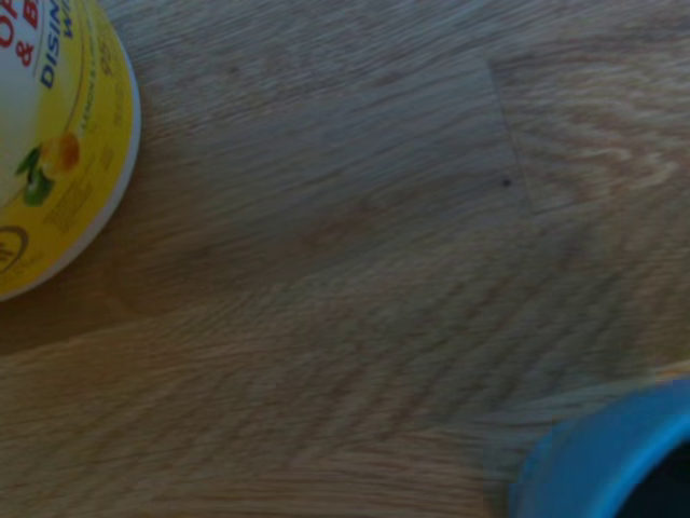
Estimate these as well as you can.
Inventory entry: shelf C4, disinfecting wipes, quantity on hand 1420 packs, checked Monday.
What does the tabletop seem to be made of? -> Wood
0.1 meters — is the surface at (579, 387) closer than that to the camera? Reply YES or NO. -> NO
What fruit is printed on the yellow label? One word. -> Lemon
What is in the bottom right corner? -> It is a round blue object with a dark opening, possibly a mug or cup.
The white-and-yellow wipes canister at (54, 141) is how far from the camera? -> Roughly 0.15 meters.
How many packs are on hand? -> 1420 packs
